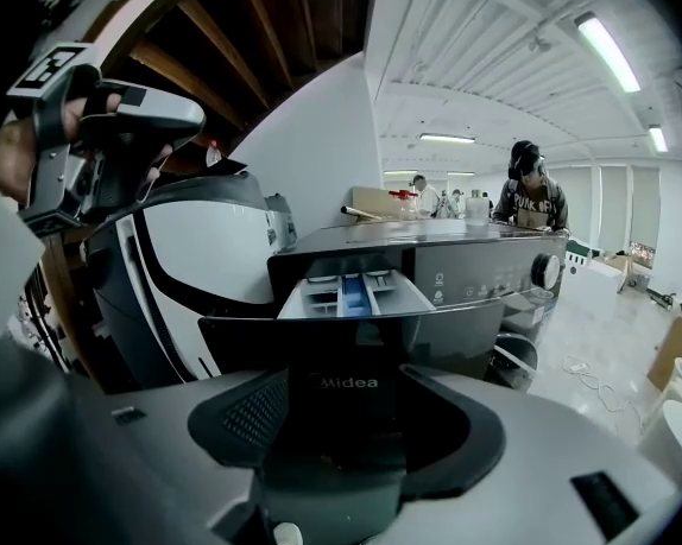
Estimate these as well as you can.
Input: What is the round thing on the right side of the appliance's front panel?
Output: A control knob
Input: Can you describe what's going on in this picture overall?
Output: A wide-angle view shows a dark appliance with its dispenser drawer pulled open, inside a bright white room with strip lights on the ceiling. A hand holds a gripper-like device at the upper left, and a person in a dark printed top stands behind the appliance. More people and some boxes can be seen farther back.
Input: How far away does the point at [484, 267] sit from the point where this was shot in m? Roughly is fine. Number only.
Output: 0.2
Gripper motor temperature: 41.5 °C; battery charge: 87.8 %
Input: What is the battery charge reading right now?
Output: 87.8 %
